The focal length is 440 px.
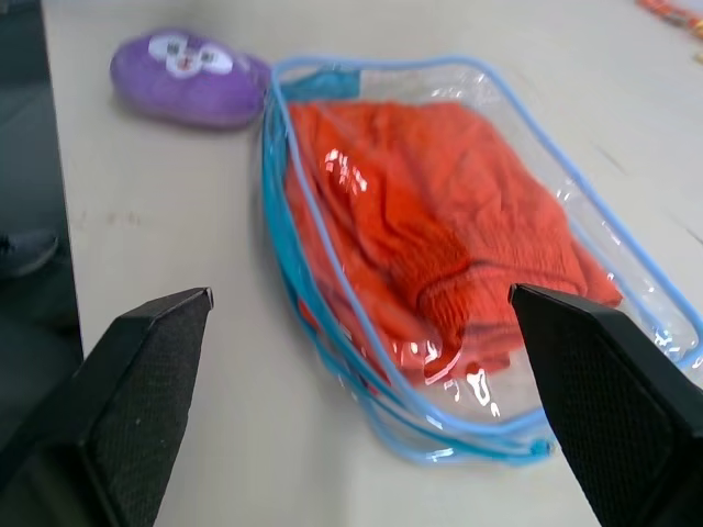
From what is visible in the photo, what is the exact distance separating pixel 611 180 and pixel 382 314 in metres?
0.247

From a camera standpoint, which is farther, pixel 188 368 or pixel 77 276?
pixel 77 276

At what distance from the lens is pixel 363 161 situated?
9.40 inches

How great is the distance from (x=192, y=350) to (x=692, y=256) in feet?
1.098

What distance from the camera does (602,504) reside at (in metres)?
0.069

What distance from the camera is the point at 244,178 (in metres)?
0.263

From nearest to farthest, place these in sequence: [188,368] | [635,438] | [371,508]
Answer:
[635,438], [188,368], [371,508]

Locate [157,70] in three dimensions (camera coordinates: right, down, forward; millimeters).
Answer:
(-113, -115, 261)

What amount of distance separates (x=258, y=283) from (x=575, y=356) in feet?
0.559

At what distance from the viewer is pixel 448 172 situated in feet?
0.797

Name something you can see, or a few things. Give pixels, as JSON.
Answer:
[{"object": "pouch", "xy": [647, 296]}]

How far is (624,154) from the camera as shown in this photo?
35.7cm

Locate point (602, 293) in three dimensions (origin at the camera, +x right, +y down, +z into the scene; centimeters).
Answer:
(13.7, 1.7, 22.7)

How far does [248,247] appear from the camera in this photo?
23.6cm

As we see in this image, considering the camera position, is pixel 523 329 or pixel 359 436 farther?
pixel 359 436

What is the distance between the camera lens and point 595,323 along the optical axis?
0.072 m

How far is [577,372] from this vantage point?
0.076 m

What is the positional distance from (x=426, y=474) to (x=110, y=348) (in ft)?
0.513
